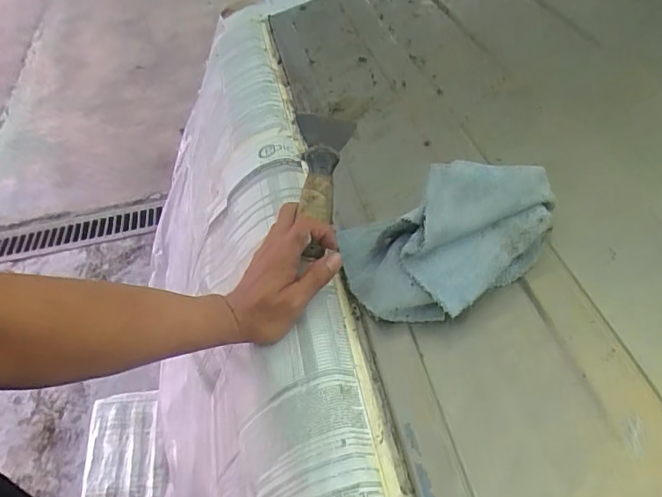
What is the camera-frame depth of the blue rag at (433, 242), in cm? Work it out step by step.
Edges: (350, 291), (546, 171)
Actual span across the line of sight ≈ 21.2 cm
Span in pixels = √((546 − 350)² + (291 − 171)²) = 230 px
Focal length ≈ 510 px
Distance from the camera = focal length × actual span ÷ span in pixels = 510 × 21.2 ÷ 230 = 47.0 cm
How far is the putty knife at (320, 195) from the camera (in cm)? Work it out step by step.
Edges: (318, 114), (318, 259)
Actual span across the line of sight ≈ 14.0 cm
Span in pixels = 259 − 114 = 145 px
Distance from the camera = focal length × actual span ÷ span in pixels = 510 × 14.0 ÷ 145 = 49.2 cm
